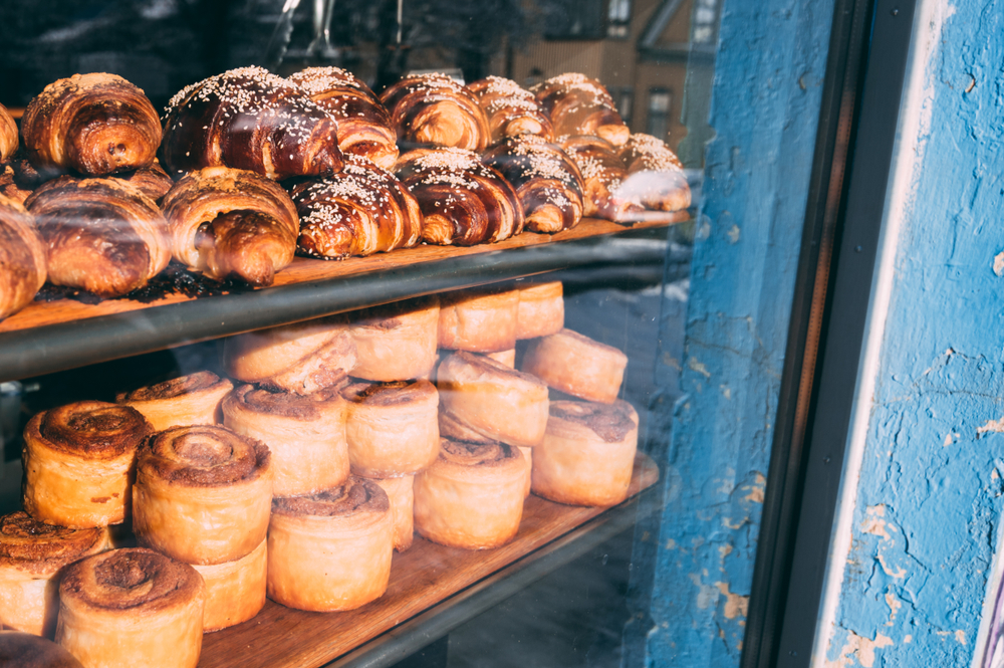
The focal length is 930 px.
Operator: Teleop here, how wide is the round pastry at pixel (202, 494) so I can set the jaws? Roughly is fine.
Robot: about 9 centimetres
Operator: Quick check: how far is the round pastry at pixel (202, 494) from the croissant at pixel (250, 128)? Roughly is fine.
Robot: about 25 centimetres
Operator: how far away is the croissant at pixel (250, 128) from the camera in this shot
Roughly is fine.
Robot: about 63 centimetres
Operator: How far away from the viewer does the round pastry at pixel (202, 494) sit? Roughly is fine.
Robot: about 61 centimetres
